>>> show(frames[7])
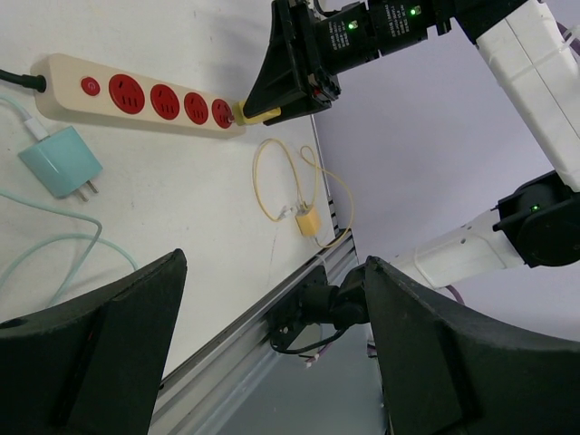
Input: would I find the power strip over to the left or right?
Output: left
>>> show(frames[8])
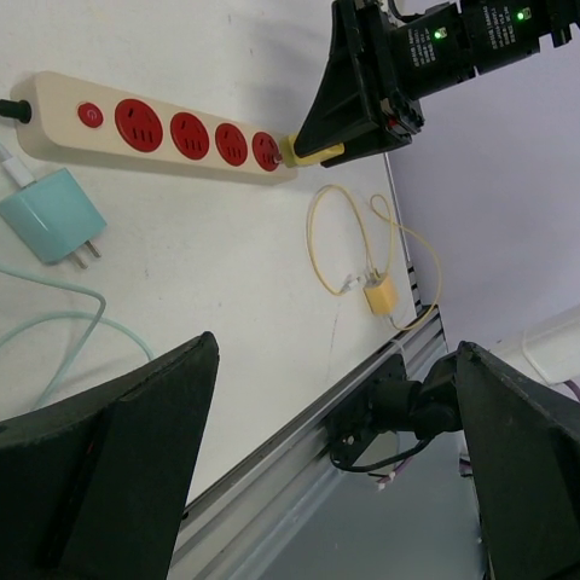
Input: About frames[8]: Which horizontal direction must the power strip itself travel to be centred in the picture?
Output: right
